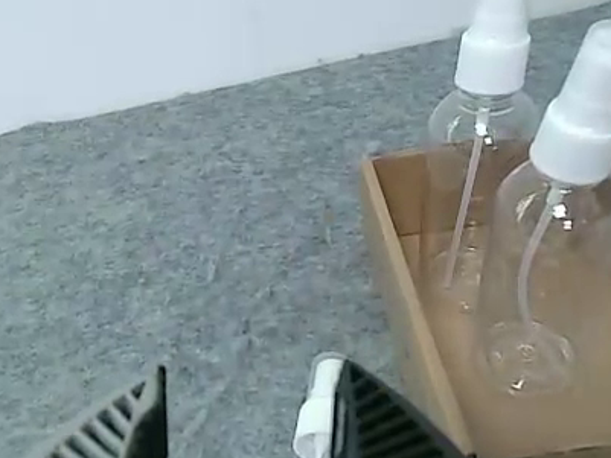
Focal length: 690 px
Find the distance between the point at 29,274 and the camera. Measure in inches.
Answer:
15 in
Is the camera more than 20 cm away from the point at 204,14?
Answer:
yes
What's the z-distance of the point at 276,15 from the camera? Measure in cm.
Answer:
50 cm
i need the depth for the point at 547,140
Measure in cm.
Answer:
22 cm
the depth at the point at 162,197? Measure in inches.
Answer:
17 in
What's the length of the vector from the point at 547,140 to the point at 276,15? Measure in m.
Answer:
0.33 m
